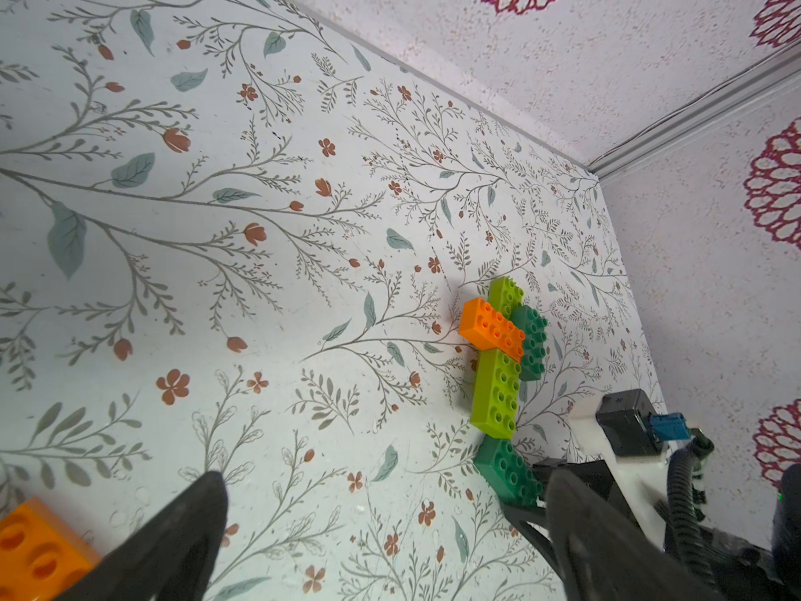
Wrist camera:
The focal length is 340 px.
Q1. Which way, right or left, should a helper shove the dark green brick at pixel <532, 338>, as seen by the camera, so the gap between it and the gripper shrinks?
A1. Left

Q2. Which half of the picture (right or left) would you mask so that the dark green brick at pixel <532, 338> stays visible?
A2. Left

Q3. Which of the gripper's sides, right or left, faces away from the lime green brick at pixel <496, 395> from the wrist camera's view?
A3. Left

